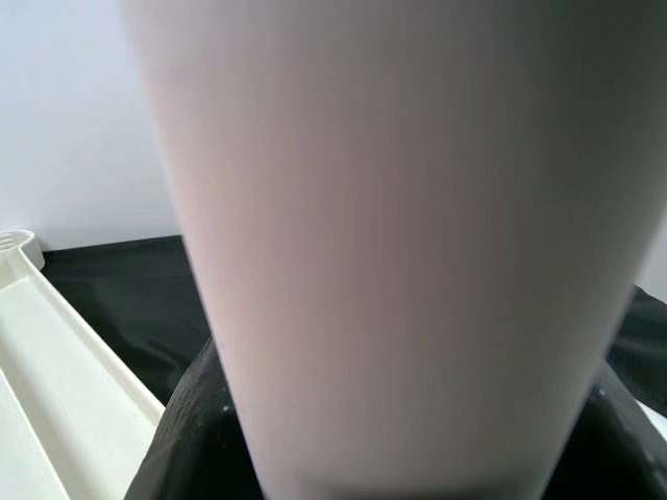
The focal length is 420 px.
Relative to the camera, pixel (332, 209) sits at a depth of 0.047 m.
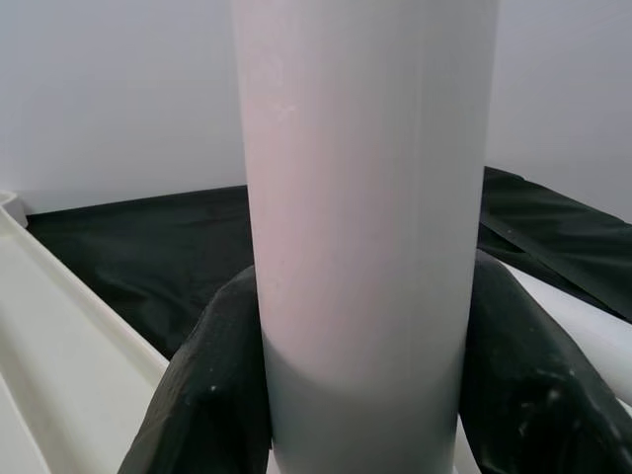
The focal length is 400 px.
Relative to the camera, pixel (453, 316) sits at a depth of 0.060 m.
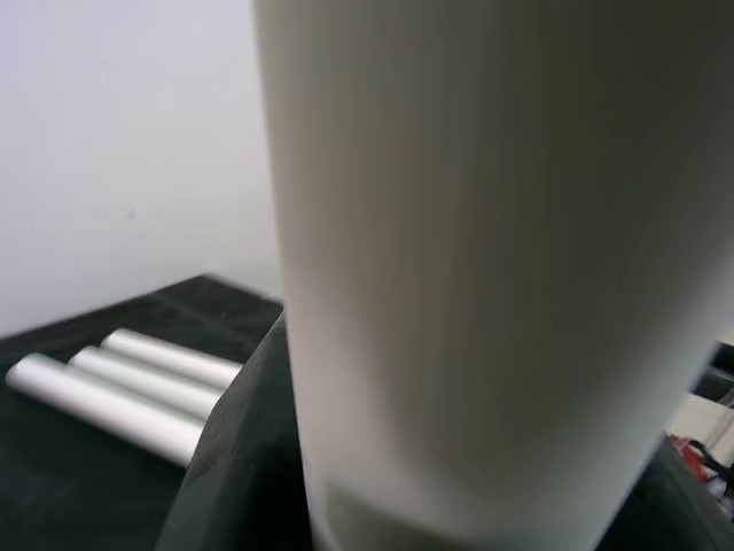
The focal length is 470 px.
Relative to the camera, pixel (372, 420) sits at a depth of 0.062 m.
